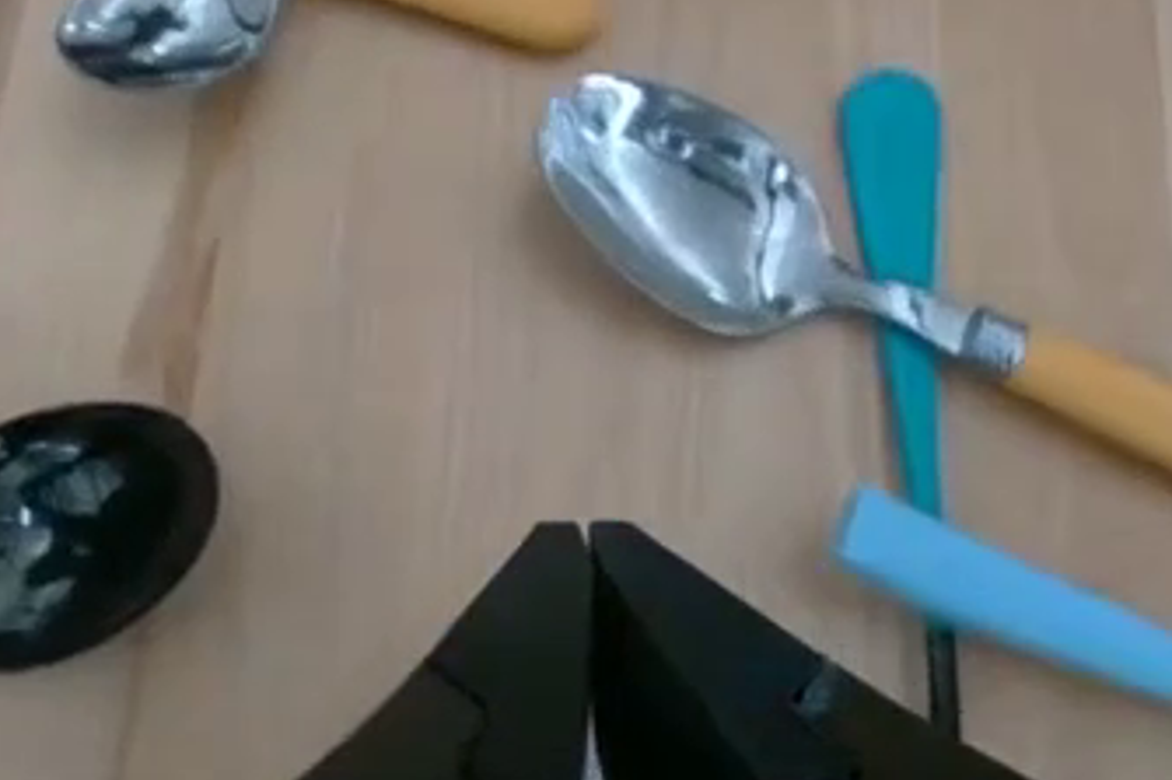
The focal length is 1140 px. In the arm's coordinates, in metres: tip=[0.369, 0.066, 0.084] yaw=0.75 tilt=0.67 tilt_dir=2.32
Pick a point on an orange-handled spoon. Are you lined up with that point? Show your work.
Orange-handled spoon: at (925, 309)
Spot straight below the gripper: (532, 637)
Offset right in the image ≈ 0.073 m
Offset up in the image ≈ 0.059 m
Image right, in the arm's axes = (cos(yaw), sin(yaw)) = (cos(0.75), sin(0.75)) = (0.732, 0.682)
Image up, in the arm's axes = (-sin(yaw), cos(yaw)) = (-0.682, 0.732)
Move = offset right × image right + offset up × image up = 0.073 × (0.732, 0.682) + 0.059 × (-0.682, 0.732) = (0.013, 0.093) m
New position = tip + move = (0.369, 0.066) + (0.013, 0.093) = (0.382, 0.159) m
Distance to move = √(0.013² + 0.093²) = 0.094 m
Lined up (within 0.02 m)? 0.094 ≥ 0.02, so no
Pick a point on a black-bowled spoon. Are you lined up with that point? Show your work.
Black-bowled spoon: at (29, 540)
Spot straight below the gripper: (532, 637)
Offset right in the image ≈ -0.080 m
Offset up in the image ≈ 0.013 m
Image right, in the arm's axes = (cos(yaw), sin(yaw)) = (cos(0.75), sin(0.75)) = (0.732, 0.682)
Image up, in the arm's axes = (-sin(yaw), cos(yaw)) = (-0.682, 0.732)
Move = offset right × image right + offset up × image up = -0.080 × (0.732, 0.682) + 0.013 × (-0.682, 0.732) = (-0.067, -0.045) m
New position = tip + move = (0.369, 0.066) + (-0.067, -0.045) = (0.302, 0.021) m
Distance to move = √((-0.067)² + (-0.045)²) = 0.081 m
Lined up (within 0.02 m)? 0.081 ≥ 0.02, so no
